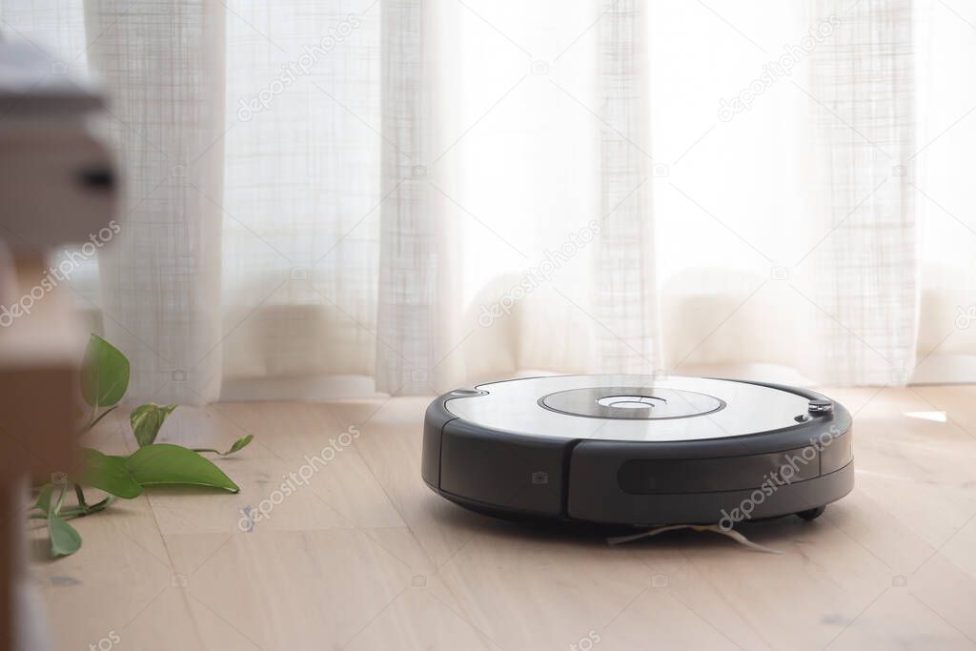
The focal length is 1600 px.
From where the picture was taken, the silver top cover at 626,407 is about 1.3 metres away.
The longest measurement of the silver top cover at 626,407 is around 0.3 metres.
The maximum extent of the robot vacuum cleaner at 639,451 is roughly 0.3 metres.
